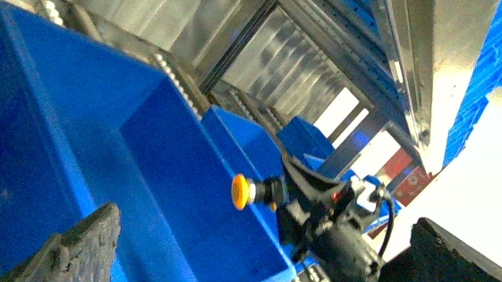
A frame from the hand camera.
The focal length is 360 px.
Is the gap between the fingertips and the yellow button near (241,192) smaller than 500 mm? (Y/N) Y
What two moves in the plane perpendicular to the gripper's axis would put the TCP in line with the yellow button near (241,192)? right by 1 mm, then down by 176 mm
